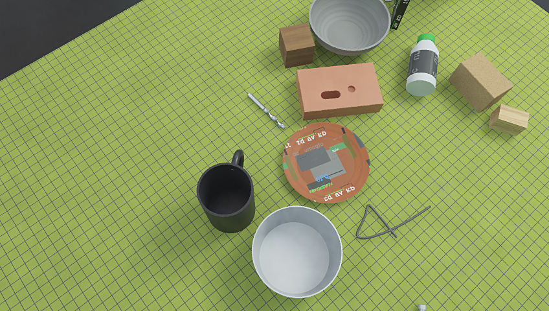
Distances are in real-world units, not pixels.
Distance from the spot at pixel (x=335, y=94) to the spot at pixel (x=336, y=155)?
4.1 in
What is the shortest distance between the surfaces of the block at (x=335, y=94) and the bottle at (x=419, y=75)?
1.9 in
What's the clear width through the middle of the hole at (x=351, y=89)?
0.5 in
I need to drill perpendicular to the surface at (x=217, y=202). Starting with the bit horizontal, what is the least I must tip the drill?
90 deg
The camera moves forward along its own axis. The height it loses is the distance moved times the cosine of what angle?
23 deg
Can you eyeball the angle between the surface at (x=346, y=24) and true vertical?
89 deg
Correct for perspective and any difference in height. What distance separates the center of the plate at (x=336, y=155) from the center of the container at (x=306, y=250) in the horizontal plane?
6.1 in
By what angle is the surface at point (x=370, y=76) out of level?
0 deg
